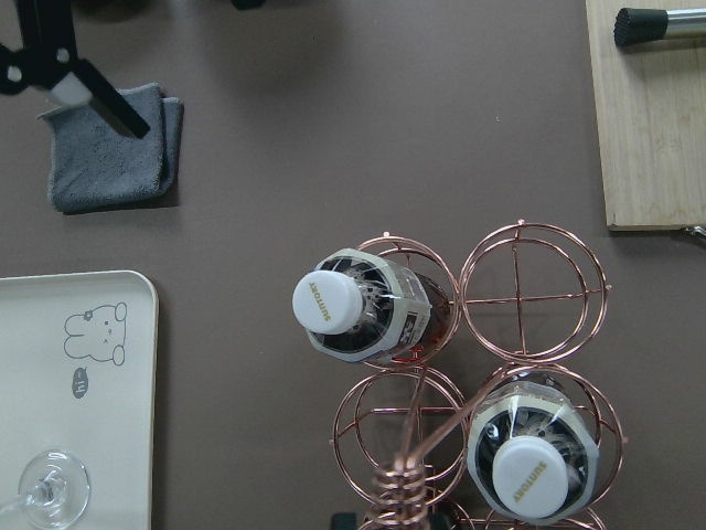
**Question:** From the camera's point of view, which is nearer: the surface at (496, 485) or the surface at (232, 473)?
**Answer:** the surface at (496, 485)

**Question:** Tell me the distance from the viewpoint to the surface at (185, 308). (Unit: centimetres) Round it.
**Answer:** 48 cm

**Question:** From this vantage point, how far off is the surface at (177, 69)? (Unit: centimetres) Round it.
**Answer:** 54 cm

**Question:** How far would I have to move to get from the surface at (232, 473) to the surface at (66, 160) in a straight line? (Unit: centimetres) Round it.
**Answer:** 35 cm

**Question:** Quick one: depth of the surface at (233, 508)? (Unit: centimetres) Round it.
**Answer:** 44 cm

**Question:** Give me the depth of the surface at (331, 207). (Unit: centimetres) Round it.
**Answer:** 49 cm

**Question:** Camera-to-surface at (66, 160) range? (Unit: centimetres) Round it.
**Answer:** 52 cm

